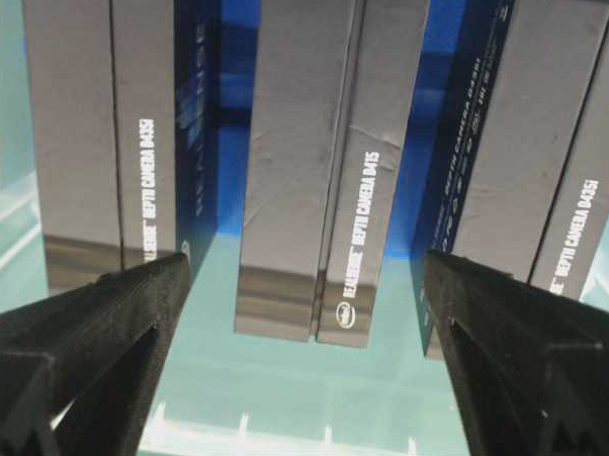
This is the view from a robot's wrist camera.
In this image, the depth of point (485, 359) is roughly 5.0 in.
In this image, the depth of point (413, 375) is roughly 15.8 in.
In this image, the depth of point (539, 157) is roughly 8.9 in.
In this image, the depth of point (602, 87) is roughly 8.5 in.
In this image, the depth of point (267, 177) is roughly 9.4 in.
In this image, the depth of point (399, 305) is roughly 14.7 in.
